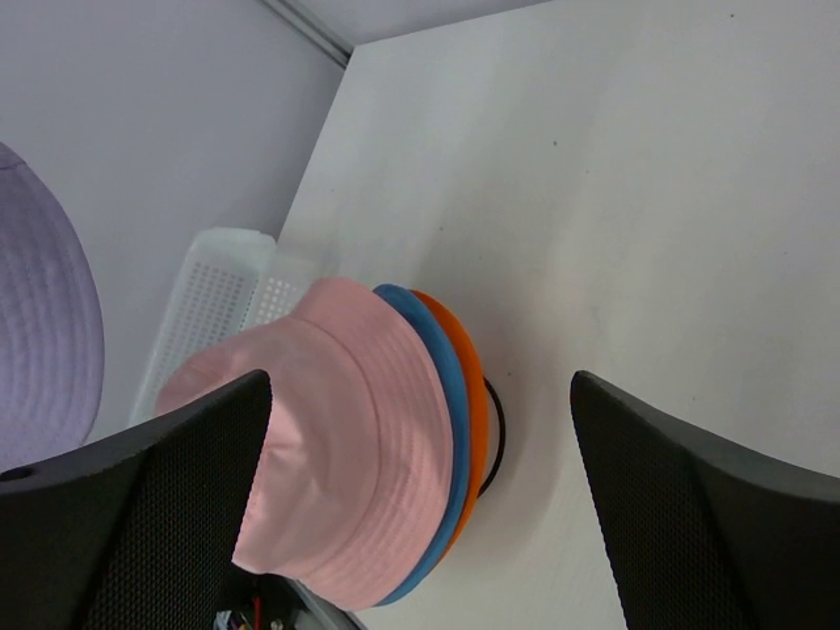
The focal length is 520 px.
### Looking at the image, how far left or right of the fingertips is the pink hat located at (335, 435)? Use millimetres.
left 54 millimetres

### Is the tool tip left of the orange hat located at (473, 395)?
yes

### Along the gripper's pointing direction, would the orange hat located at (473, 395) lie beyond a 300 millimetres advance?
no

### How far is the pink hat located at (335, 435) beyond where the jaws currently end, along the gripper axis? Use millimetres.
approximately 62 millimetres

